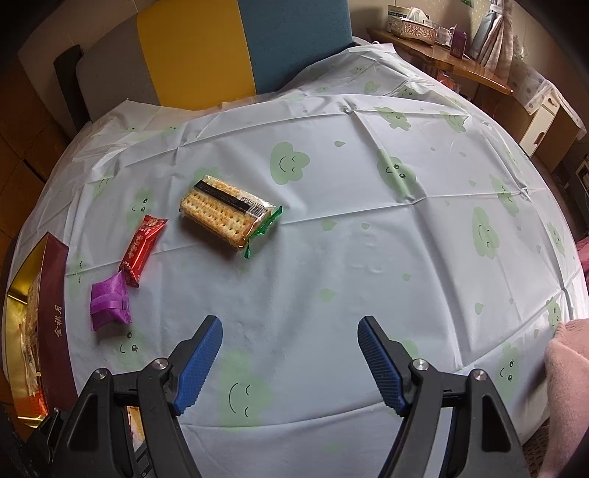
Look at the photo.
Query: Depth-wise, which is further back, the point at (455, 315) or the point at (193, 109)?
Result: The point at (193, 109)
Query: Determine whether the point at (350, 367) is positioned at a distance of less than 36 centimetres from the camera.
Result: Yep
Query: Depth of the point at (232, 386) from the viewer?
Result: Approximately 15.0 centimetres
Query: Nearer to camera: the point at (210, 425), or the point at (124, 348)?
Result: The point at (210, 425)
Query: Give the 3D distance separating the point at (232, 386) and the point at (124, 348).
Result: Approximately 12.0 centimetres
